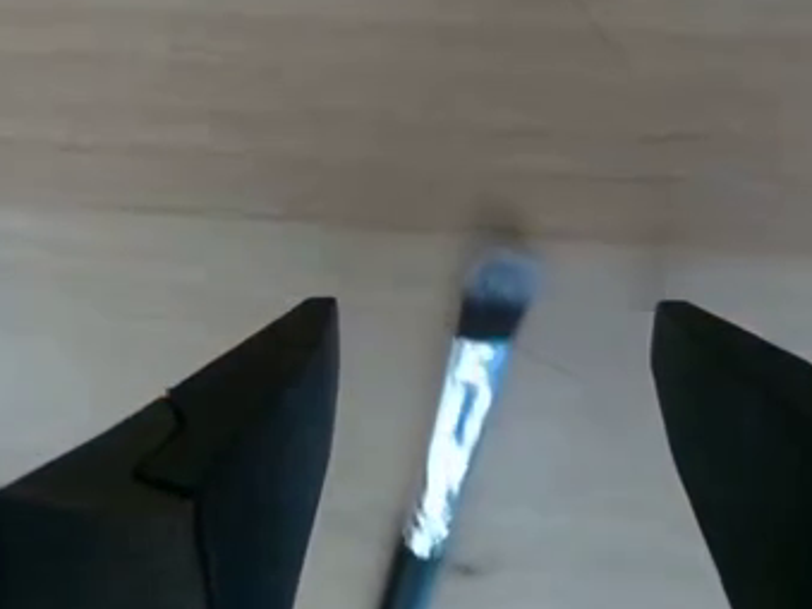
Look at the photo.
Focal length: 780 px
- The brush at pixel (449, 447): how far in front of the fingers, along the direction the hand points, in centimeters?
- ~0.8 cm
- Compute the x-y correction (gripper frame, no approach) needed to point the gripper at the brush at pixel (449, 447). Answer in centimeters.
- left: 0.8 cm, then down: 2.5 cm
